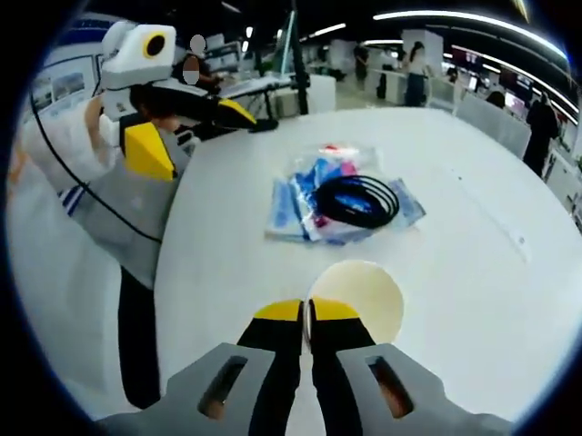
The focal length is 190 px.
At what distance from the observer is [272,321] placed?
0.079 metres

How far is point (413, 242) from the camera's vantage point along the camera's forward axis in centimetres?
22.3

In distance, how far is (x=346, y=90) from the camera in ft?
14.059

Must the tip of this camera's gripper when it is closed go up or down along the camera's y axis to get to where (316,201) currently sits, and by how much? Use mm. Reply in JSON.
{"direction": "up", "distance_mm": 70}

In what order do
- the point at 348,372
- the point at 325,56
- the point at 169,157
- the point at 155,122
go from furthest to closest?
the point at 325,56 → the point at 155,122 → the point at 169,157 → the point at 348,372

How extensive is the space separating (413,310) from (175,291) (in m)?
0.291

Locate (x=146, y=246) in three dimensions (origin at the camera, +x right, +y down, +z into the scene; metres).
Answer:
(-0.266, 0.059, 0.249)

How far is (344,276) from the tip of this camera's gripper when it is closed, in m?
0.021

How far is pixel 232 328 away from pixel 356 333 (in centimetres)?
16.0

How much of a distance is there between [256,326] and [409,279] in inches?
7.34

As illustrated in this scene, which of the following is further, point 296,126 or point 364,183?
point 296,126

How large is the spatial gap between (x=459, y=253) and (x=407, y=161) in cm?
23.8

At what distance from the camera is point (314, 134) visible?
0.494 m

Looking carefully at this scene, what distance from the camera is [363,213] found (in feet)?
0.683

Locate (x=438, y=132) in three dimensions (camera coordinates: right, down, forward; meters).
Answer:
(0.464, -0.273, 0.492)

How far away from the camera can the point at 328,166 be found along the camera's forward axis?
0.296 meters

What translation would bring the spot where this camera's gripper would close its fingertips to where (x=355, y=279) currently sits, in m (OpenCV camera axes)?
(0.027, -0.007, 0.001)

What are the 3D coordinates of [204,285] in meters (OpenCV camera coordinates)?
(-0.124, 0.093, 0.210)

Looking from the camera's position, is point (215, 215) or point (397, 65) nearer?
point (215, 215)

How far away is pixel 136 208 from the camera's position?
0.267 metres

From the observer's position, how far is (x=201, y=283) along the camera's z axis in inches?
8.32

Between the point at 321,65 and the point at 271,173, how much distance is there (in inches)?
198.97

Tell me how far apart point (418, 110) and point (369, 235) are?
81.2cm

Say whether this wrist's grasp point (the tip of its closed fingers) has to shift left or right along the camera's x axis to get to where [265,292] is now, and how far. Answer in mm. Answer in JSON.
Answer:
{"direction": "left", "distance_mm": 52}

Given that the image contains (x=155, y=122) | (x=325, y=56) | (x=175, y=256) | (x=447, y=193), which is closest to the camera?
(x=155, y=122)

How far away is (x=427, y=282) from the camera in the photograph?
0.181m

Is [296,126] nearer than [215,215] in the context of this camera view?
No
